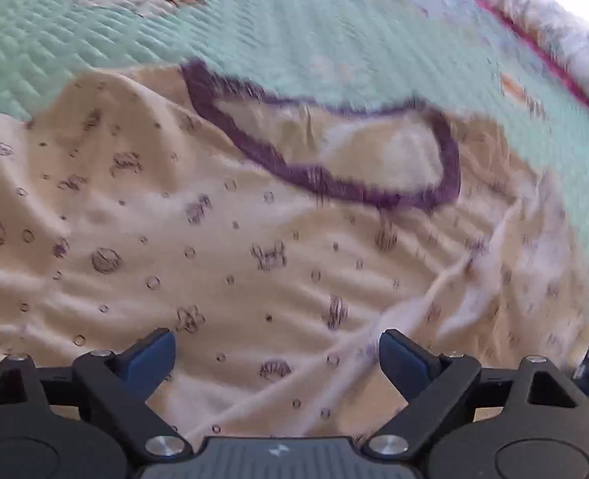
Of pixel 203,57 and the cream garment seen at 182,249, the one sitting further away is pixel 203,57.
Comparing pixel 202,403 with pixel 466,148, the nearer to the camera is pixel 202,403.
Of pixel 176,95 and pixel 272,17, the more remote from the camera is pixel 272,17.
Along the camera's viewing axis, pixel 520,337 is 21.3 cm out.
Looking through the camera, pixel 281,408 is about 14.7 cm away.
